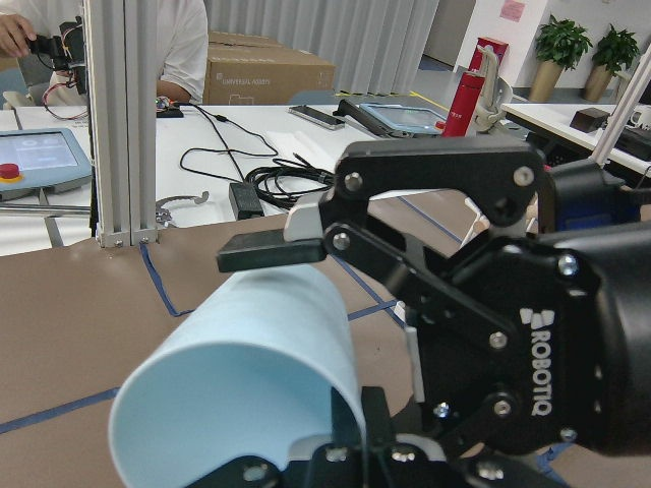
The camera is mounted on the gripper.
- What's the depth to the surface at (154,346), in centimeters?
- about 47.2 centimeters
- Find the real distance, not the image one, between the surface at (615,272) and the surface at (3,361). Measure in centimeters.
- about 48.3 centimeters
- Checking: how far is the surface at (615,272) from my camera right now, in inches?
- about 5.3 inches
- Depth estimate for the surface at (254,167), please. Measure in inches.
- about 41.0 inches
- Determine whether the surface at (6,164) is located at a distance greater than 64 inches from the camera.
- no
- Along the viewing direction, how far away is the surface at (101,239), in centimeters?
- about 56.5 centimeters
